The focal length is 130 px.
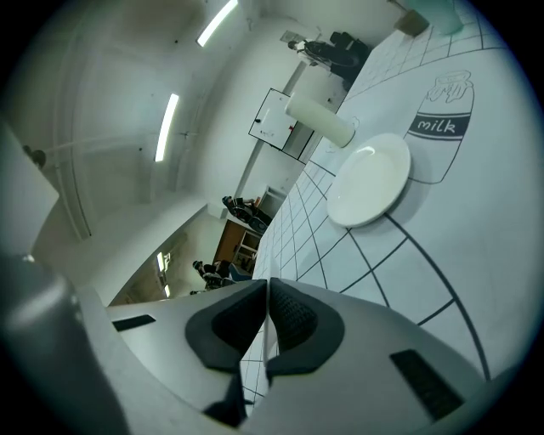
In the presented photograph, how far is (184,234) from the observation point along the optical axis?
4.31m

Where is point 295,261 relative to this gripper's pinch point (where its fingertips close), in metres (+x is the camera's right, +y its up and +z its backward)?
(0.064, -0.050, -0.172)

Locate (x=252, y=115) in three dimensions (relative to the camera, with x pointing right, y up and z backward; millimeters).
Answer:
(-443, 2464, -2699)

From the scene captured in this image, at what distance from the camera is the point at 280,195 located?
377.5 cm

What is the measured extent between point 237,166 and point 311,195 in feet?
11.24

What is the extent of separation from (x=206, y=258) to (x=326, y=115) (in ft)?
18.55

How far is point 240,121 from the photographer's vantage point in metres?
2.78

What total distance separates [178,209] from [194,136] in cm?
206.8

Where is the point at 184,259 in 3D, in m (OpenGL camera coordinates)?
(-3.652, -1.892, -4.785)

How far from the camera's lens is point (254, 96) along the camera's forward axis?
8.032 ft

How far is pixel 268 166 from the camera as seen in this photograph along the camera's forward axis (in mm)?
3372

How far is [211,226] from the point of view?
4.11 metres

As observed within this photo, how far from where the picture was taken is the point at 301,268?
0.24 m

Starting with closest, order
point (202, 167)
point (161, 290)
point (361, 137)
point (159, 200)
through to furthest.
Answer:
point (361, 137) → point (159, 200) → point (202, 167) → point (161, 290)

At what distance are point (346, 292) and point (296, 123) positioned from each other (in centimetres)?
337.4

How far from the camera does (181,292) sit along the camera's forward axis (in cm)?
461.0

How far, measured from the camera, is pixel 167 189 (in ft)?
10.35

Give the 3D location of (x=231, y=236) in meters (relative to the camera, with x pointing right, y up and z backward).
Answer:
(-1.311, -0.721, -4.267)

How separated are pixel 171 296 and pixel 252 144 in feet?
23.41

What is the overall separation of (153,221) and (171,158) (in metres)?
1.64

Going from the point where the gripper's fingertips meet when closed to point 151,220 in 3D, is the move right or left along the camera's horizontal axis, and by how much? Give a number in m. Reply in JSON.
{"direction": "left", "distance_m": 2.678}

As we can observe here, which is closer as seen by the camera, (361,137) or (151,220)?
(361,137)

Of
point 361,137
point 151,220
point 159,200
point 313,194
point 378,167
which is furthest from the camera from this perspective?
point 159,200

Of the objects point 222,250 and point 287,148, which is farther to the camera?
point 222,250

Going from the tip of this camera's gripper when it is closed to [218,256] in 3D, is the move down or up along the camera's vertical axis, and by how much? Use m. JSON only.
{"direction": "down", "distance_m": 1.503}

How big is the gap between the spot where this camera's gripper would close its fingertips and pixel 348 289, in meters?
0.11

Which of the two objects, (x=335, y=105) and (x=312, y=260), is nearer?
(x=312, y=260)
